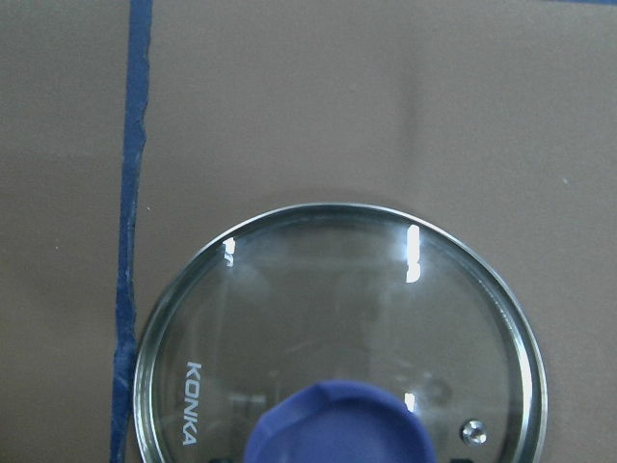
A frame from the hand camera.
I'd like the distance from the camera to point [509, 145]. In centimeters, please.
Around 19 centimeters.
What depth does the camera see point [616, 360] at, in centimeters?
Around 19 centimeters.
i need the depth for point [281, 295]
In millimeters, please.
Around 195 millimeters.
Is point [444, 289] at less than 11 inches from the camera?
Yep.
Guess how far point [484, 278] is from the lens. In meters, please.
Around 0.19 meters.
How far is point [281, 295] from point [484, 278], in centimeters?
Around 9 centimeters.
